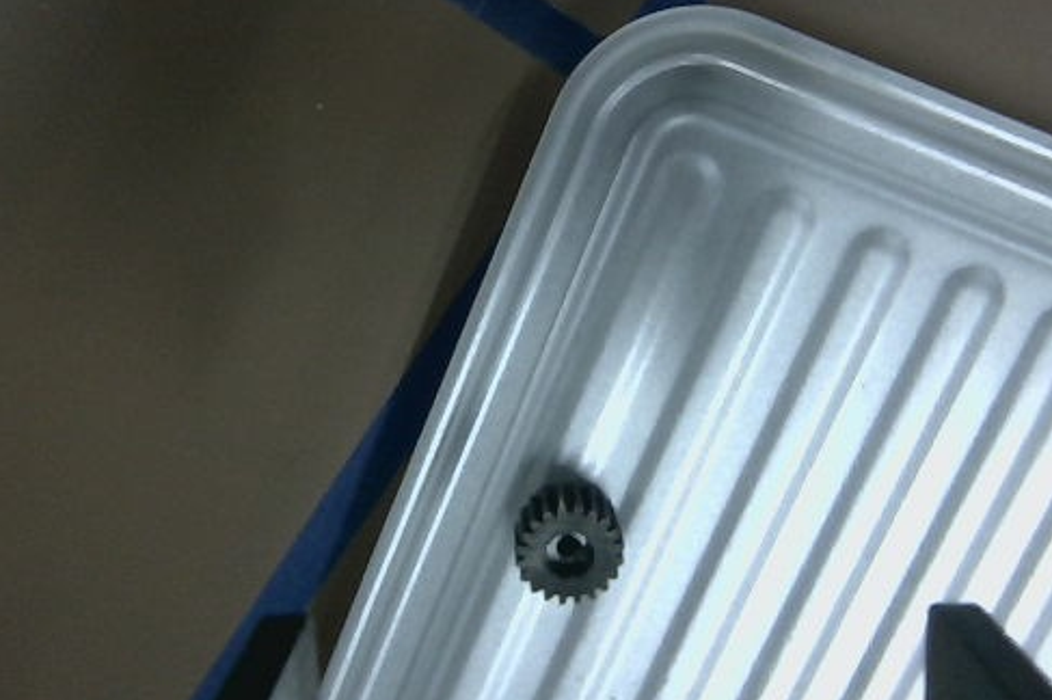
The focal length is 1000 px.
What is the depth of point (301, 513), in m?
0.211
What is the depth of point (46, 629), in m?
0.217
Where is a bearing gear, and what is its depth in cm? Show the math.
Pixel: (567, 523)
Edge pixels: (569, 482), (569, 599)
Size in pixels = 599 - 482 = 117 px
Physical size ≈ 2.2 cm
Depth = focal length · physical size / size in pixels = 1000 · 2.2 / 117 = 18.8 cm
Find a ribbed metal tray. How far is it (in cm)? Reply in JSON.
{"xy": [878, 351], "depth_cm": 19.9}
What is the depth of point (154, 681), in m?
0.218
